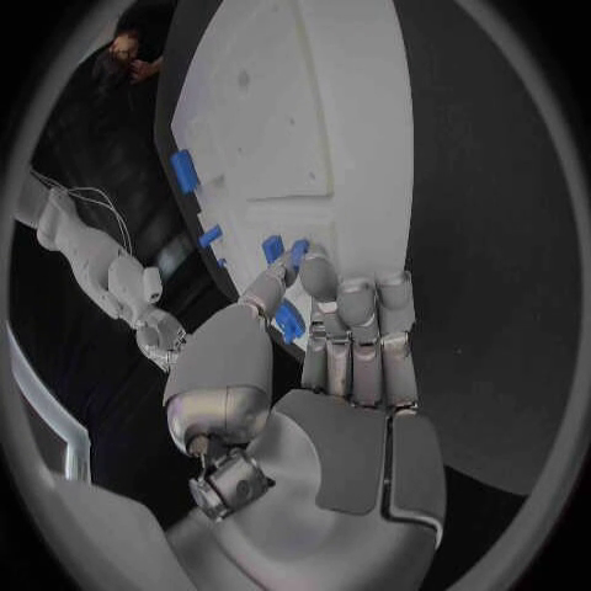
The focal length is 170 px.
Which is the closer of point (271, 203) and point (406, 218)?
point (406, 218)

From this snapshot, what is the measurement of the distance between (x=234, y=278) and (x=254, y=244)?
20.9cm

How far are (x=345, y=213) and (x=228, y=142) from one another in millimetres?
132

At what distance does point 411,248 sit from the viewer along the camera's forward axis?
0.086m

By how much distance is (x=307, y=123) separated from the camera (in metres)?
0.077

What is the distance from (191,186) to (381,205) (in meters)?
0.291

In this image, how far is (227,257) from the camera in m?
0.299

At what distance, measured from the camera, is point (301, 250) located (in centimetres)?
11.7

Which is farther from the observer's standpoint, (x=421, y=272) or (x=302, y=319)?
(x=302, y=319)

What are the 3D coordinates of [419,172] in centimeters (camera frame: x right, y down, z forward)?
(6.2, -5.0, 6.2)

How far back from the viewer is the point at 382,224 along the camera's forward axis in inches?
3.55

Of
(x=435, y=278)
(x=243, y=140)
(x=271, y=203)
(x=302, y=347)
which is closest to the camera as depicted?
(x=435, y=278)

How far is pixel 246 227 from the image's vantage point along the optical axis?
0.203 meters

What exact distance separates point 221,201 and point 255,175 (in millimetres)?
121

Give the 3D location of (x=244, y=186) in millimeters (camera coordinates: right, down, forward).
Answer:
(-56, -88, 150)

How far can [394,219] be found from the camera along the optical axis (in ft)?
0.273

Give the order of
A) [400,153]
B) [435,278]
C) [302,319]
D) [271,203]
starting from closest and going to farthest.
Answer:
[400,153] → [435,278] → [271,203] → [302,319]

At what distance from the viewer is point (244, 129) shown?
10.8 centimetres

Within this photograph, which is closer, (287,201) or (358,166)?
(358,166)

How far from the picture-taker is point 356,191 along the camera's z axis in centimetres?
9.0

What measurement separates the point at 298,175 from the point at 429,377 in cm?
18.5

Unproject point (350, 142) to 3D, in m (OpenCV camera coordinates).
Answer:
(0.029, -0.069, 0.076)

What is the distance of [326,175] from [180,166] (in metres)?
0.265
